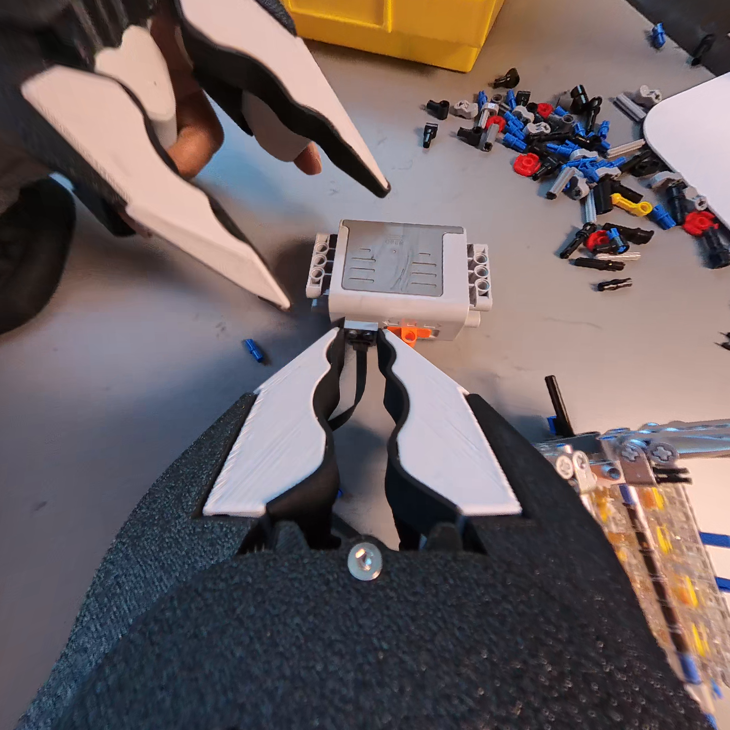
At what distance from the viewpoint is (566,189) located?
0.626 ft

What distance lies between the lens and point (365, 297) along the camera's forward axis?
13.9 centimetres

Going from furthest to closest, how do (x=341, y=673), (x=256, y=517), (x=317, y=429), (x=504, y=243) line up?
(x=504, y=243)
(x=317, y=429)
(x=256, y=517)
(x=341, y=673)

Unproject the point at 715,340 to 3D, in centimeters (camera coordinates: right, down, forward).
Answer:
(18.4, -1.3, 16.1)

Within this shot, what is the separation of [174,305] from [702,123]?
0.350m

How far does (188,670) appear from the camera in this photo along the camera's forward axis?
41 mm

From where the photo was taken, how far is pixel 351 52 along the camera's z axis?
23.9cm

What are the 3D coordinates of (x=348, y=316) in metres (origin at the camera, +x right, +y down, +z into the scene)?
(-0.008, -0.023, 0.144)

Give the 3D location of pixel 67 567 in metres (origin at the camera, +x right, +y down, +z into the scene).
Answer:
(-0.153, 0.104, 0.157)

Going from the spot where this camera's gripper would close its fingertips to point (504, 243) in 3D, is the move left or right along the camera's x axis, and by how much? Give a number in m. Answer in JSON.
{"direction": "right", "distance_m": 0.085}

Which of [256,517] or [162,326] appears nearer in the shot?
[256,517]

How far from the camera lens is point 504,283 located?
0.588 ft

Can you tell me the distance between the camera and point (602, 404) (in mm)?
157

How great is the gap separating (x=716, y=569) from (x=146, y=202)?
0.898 feet

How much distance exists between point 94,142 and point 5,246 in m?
0.163

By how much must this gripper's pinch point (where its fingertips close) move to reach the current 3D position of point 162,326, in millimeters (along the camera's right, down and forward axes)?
(-125, -10, 37)

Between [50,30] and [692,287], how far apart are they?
298 millimetres

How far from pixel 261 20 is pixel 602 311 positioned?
20.5 centimetres

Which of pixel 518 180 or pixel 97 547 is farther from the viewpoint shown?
pixel 518 180

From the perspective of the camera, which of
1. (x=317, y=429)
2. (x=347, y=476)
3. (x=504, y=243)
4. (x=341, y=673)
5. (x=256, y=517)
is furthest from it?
(x=504, y=243)

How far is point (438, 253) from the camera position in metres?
0.145

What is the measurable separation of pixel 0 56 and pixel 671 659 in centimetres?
28.9

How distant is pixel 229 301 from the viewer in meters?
0.191

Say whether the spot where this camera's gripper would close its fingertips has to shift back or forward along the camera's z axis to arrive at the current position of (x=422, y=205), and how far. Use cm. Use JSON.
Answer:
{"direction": "forward", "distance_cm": 4.5}

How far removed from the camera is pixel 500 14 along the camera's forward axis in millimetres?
236

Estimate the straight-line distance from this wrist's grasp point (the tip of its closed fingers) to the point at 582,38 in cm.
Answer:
28.3

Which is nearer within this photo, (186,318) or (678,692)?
(678,692)
